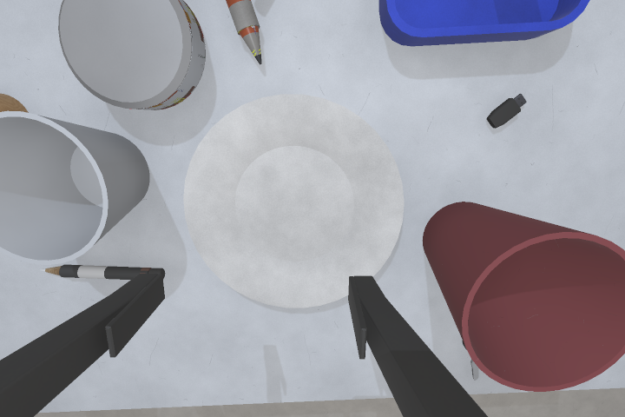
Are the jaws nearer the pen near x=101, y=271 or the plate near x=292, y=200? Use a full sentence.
The fingertips lie closer to one of the pen near x=101, y=271 and the plate: the plate.
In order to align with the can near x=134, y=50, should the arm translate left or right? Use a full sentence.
In the photo, the can near x=134, y=50 is found to the left of the gripper.
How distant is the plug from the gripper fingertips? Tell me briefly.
Distance from the fingertips to the plug: 21.8 centimeters.
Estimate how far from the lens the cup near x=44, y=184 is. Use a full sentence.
From the viewpoint of this photo, the cup near x=44, y=184 is 24.4 centimeters away.
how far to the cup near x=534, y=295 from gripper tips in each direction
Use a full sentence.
Measured from the fingertips in the gripper frame, the cup near x=534, y=295 lies 17.2 centimeters to the right, 4.5 centimeters down and 7.3 centimeters forward.
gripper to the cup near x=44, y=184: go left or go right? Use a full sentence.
To grasp the cup near x=44, y=184, the jaws have to slide left.
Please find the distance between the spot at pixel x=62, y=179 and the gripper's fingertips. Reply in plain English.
Straight-line range from the fingertips to the spot at pixel x=62, y=179: 21.3 centimeters.
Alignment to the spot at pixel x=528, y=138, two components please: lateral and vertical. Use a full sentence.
Before approaching the spot at pixel x=528, y=138, the arm must first move 18.7 centimeters to the right and 5.5 centimeters up.
